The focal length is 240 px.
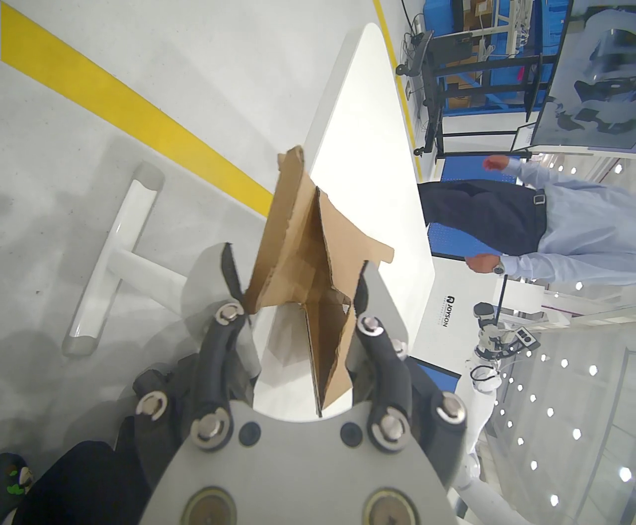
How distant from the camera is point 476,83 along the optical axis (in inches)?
89.13

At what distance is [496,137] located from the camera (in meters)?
2.834

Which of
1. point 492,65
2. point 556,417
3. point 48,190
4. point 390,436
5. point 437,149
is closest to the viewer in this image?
point 390,436

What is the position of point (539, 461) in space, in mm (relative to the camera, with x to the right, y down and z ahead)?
(4680, 3848, 4130)

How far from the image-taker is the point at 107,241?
553 mm

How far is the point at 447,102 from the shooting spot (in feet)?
8.610

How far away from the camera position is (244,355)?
0.303 feet

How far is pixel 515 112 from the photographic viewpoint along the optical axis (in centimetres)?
244.3

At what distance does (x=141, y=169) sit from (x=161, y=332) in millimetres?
461

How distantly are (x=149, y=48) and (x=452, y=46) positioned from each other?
219.9cm

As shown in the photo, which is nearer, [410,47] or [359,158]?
[359,158]

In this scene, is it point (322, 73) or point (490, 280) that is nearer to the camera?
point (322, 73)

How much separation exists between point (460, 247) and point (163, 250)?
3.525m

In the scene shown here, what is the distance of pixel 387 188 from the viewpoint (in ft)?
0.921

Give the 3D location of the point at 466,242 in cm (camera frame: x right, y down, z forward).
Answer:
(217.4, -31.8, 310.8)

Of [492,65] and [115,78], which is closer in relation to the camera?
[115,78]

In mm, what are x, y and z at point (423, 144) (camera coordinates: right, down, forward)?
(1409, -1443, 2747)

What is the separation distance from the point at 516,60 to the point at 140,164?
2.617 metres

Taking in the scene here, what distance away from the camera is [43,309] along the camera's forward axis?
0.480 meters

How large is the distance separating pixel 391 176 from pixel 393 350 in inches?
9.96

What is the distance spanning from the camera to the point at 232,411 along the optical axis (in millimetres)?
62

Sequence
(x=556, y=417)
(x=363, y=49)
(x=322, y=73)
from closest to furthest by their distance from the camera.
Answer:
1. (x=363, y=49)
2. (x=322, y=73)
3. (x=556, y=417)

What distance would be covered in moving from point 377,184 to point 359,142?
0.212 feet
